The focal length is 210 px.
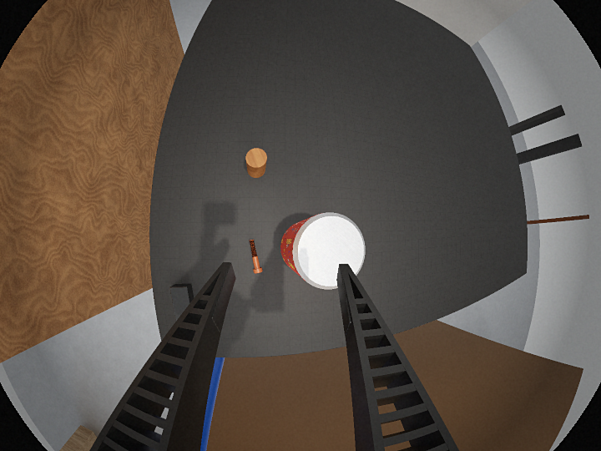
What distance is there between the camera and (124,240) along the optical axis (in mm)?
503

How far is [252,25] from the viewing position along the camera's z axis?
0.307m

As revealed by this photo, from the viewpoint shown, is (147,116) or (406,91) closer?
(406,91)

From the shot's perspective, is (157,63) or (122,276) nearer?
(122,276)

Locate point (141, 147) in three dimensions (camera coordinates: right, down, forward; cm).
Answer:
(-57.3, -28.1, 57.2)

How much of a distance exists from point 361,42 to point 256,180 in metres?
0.441

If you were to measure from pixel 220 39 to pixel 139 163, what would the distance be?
0.524 meters

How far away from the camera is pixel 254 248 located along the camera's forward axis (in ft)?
0.913

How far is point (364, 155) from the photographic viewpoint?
331 mm

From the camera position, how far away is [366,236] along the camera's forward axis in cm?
32.2

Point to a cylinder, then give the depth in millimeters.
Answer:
(256, 162), 248 millimeters

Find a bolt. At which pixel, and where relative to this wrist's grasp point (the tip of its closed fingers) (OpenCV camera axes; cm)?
(255, 258), offset (-5.2, 1.7, 15.6)

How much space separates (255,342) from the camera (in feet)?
0.909

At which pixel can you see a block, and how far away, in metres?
(181, 297), 0.239 metres

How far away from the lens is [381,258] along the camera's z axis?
1.068ft

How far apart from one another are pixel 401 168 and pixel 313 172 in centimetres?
17.0

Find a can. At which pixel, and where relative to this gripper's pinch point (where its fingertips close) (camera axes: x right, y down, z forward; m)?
[323,248], offset (0.030, -0.006, 0.072)

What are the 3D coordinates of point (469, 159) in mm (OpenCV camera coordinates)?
(435, -171, 402)

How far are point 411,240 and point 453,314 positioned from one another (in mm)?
1644

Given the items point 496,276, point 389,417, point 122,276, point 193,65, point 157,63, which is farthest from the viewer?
point 157,63

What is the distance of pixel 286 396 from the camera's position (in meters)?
0.530
